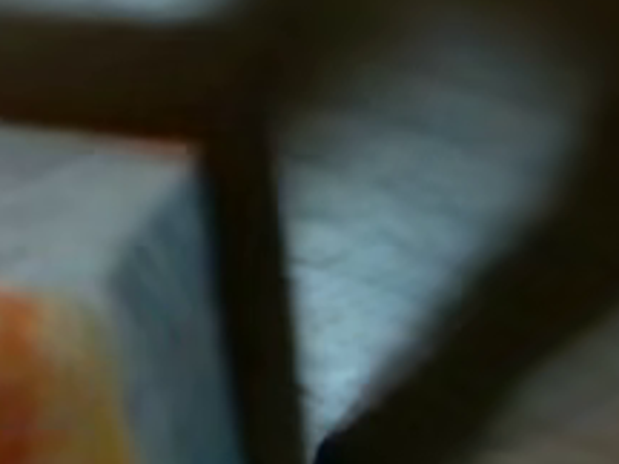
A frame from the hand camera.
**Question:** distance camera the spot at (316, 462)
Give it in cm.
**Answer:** approx. 9.2 cm

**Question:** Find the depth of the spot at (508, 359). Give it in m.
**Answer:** approx. 0.079 m

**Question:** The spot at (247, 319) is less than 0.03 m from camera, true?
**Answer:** no

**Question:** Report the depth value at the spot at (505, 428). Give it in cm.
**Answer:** approx. 8.4 cm

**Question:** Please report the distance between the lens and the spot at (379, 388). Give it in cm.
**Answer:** approx. 8.4 cm

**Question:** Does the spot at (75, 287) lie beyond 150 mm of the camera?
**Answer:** no

